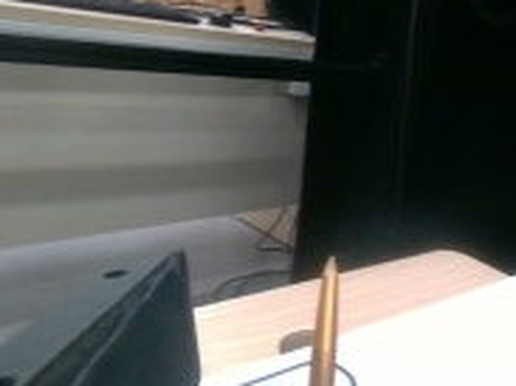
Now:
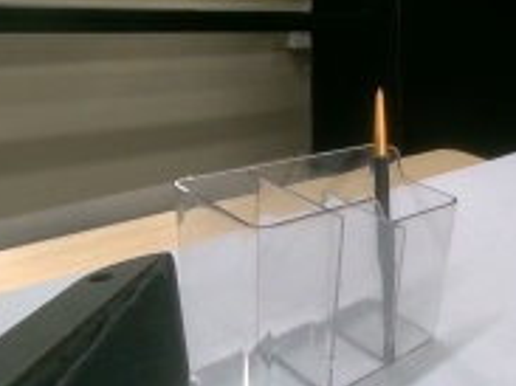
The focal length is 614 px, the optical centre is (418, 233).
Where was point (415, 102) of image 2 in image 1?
[419, 169]
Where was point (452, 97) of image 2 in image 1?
[459, 164]
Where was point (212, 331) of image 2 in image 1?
out of view
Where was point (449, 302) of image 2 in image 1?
out of view
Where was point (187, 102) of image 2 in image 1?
[169, 144]
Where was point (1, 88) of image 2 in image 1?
out of view
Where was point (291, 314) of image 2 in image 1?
out of view
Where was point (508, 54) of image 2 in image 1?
out of view
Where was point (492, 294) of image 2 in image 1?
out of view
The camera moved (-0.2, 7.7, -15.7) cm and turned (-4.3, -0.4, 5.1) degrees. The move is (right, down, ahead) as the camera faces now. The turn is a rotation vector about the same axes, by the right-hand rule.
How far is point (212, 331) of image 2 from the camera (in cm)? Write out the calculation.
Same point in image 1: out of view, so can't triangulate
Estimated depth ~ 26.0 cm
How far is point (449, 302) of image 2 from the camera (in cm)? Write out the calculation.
Same point in image 1: out of view, so can't triangulate
Estimated depth ~ 39.0 cm
